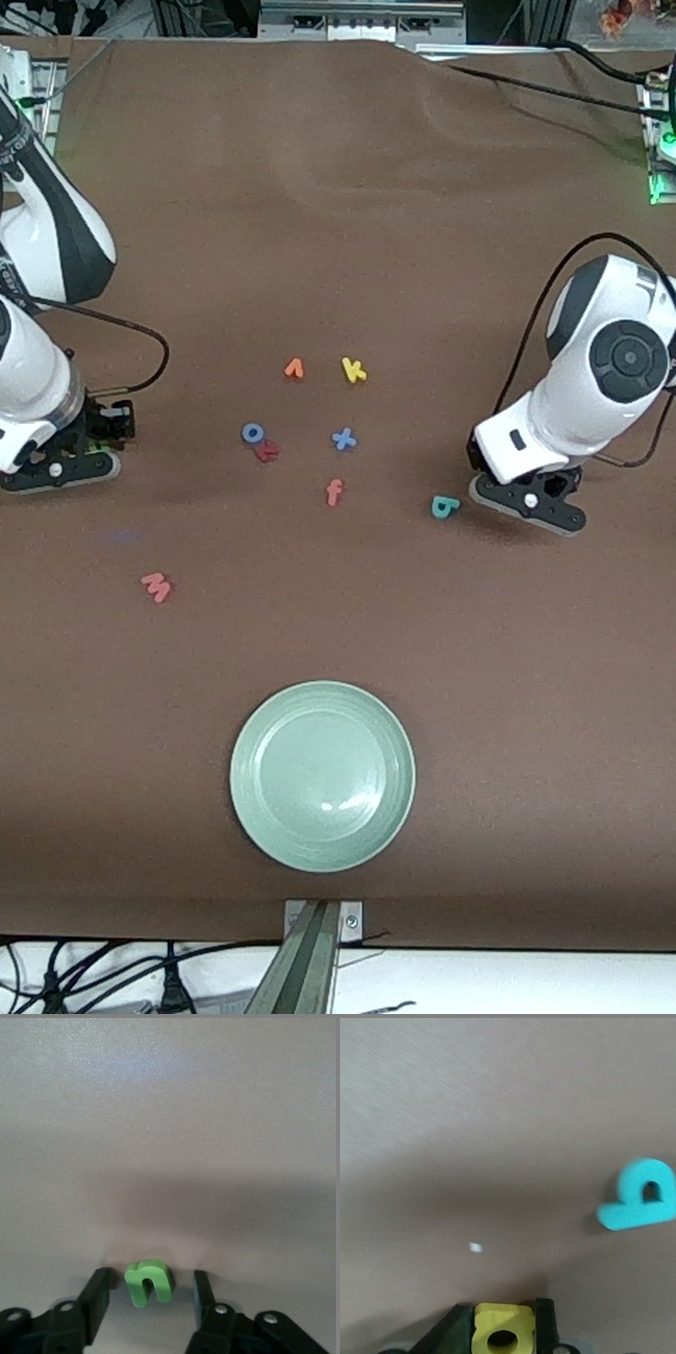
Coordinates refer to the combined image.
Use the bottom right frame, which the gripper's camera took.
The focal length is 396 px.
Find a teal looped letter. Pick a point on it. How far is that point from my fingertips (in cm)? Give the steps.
Where the fingertips would meet: pixel (498, 1323), depth ≈ 16.4 cm
Teal looped letter: pixel (641, 1197), depth ≈ 16.2 cm
Ahead = object depth − fingertip depth = 16.2 − 16.4 = -0.2 cm
Right of the fingertips ≈ 5.9 cm
Down from the fingertips ≈ -5.3 cm
Distance = √(ahead² + right² + down²) = √((-0.2)² + 5.9² + (-5.3)²) = 7.9 cm
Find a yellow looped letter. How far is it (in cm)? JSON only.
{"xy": [503, 1341], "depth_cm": 15.7}
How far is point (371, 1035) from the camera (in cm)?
14.1
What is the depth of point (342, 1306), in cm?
14.7
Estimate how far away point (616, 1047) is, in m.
0.16
